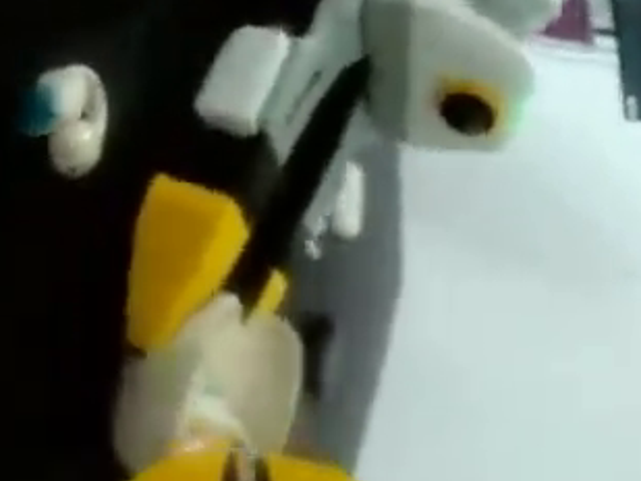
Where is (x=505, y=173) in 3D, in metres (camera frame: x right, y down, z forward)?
(0.505, -0.181, 1.113)

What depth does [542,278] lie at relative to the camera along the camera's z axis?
82.5 centimetres

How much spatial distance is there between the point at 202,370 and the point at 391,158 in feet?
1.90

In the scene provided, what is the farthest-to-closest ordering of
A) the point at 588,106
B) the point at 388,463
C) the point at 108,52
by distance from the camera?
1. the point at 588,106
2. the point at 388,463
3. the point at 108,52

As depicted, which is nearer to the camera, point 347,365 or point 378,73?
point 378,73

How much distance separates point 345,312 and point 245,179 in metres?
0.31

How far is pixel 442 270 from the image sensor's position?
2.965 feet

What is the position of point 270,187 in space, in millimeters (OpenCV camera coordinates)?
(-15, -16, 130)

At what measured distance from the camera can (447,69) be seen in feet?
0.47

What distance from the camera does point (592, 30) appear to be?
572mm

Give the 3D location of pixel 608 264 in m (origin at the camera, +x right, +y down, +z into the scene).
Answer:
(0.635, 0.046, 0.810)

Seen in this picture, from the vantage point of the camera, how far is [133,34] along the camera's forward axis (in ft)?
0.41

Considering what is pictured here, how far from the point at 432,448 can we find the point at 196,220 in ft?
2.09

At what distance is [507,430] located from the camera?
611 millimetres

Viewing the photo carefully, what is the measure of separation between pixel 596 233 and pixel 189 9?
1012 millimetres

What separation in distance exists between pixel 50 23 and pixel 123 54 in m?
0.03

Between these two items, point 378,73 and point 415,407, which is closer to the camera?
point 378,73

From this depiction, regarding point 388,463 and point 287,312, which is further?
point 388,463

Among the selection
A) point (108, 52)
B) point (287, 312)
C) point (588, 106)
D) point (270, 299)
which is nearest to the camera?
point (108, 52)

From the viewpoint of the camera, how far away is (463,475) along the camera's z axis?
1.871 feet

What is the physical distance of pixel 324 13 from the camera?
0.416 feet

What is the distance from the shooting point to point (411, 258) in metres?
0.95

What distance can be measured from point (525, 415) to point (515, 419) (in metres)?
0.02
